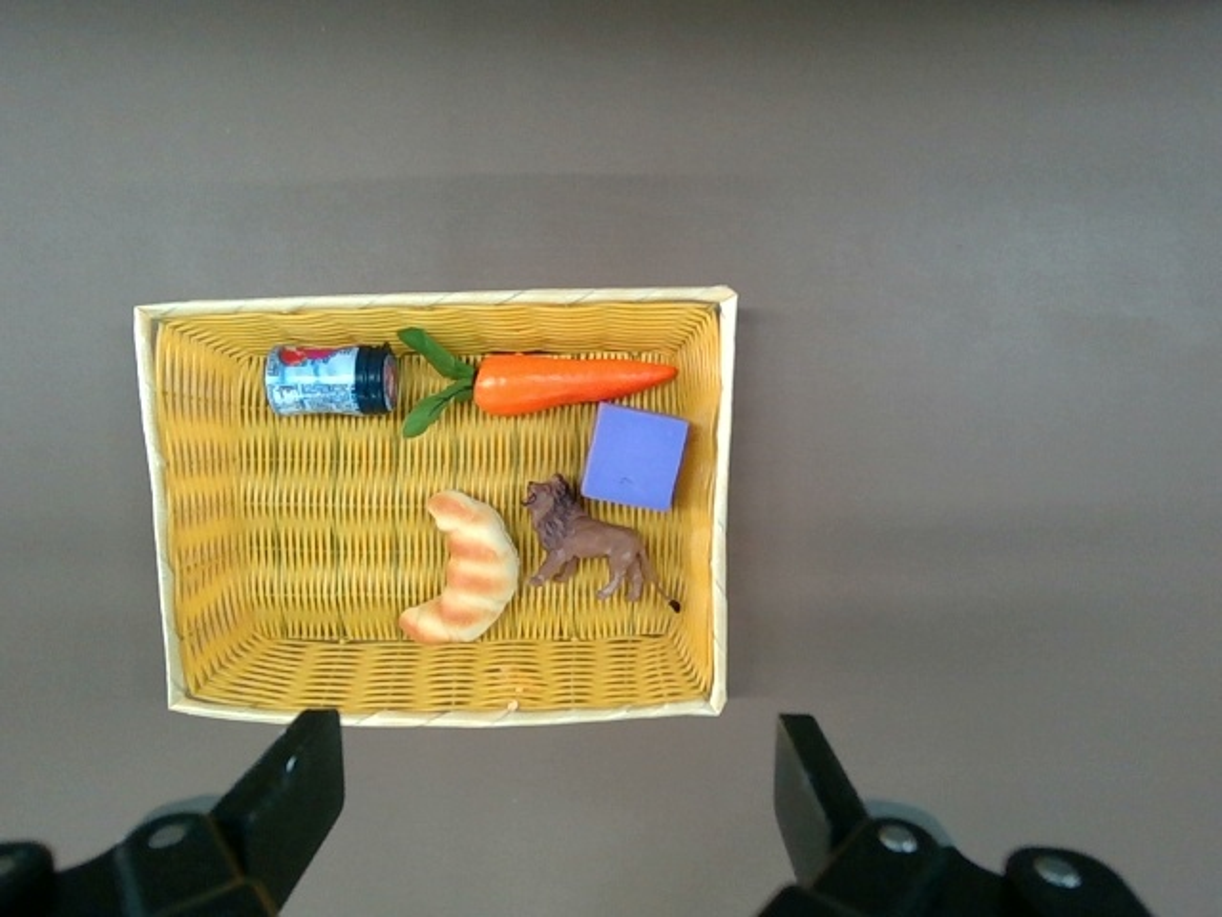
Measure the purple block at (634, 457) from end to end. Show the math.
Real size ≈ 6.2 cm
Edge pixels: (625, 503), (644, 411)
Size in pixels = √((644 - 625)² + (503 - 411)²) = 94 px
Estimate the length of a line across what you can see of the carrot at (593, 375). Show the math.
Real size ≈ 15.8 cm
Edge pixels: (453, 381), (676, 372)
Size in pixels = √((676 - 453)² + (381 - 372)²) = 223 px
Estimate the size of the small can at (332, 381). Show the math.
Real size ≈ 8.4 cm
Edge pixels: (266, 381), (396, 381)
Size in pixels = 396 - 266 = 130 px
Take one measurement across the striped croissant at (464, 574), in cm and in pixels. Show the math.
Real size ≈ 10.3 cm
Edge pixels: (449, 640), (481, 503)
Size in pixels = √((481 - 449)² + (640 - 503)²) = 141 px
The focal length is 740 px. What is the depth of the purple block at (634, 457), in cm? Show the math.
Depth = focal length · real size / size in pixels = 740 · 6.2 / 94 = 48.8 cm
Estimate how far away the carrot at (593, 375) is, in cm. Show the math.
Depth = focal length · real size / size in pixels = 740 · 15.8 / 223 = 52.4 cm
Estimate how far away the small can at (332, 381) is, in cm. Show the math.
Depth = focal length · real size / size in pixels = 740 · 8.4 / 130 = 47.8 cm
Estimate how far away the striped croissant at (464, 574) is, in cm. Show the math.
Depth = focal length · real size / size in pixels = 740 · 10.3 / 141 = 54.1 cm
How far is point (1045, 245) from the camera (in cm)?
53.7
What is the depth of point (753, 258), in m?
0.536
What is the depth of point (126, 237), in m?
0.529
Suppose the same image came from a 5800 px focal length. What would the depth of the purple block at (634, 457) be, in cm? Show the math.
Depth = focal length · real size / size in pixels = 5800 · 6.2 / 94 = 382.6 cm
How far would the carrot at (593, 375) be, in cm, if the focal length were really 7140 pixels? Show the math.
Depth = focal length · real size / size in pixels = 7140 · 15.8 / 223 = 505.9 cm
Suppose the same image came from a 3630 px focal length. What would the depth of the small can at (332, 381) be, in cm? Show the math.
Depth = focal length · real size / size in pixels = 3630 · 8.4 / 130 = 234.6 cm
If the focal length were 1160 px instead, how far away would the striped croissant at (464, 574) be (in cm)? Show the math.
Depth = focal length · real size / size in pixels = 1160 · 10.3 / 141 = 84.7 cm
